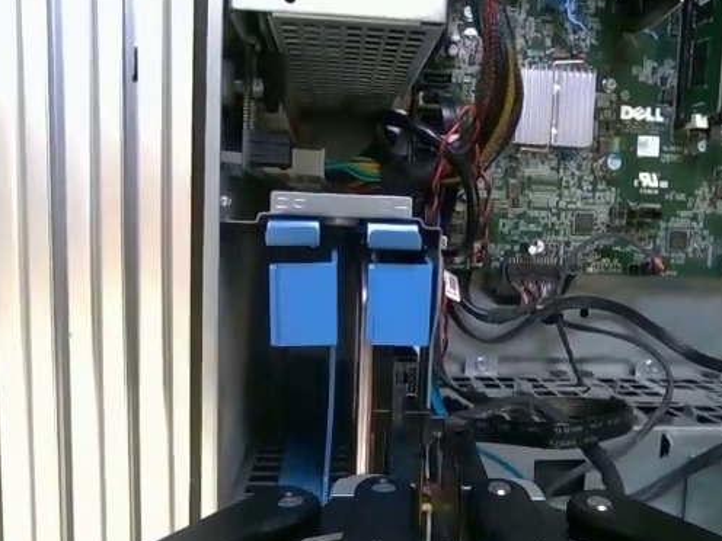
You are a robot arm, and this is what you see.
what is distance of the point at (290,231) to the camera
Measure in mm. 175 mm.
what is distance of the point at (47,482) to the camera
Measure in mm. 334 mm.
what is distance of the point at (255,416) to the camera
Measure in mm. 291 mm.
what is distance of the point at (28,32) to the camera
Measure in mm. 317 mm.
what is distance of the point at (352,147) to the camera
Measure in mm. 308 mm.
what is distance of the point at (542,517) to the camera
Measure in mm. 93 mm.
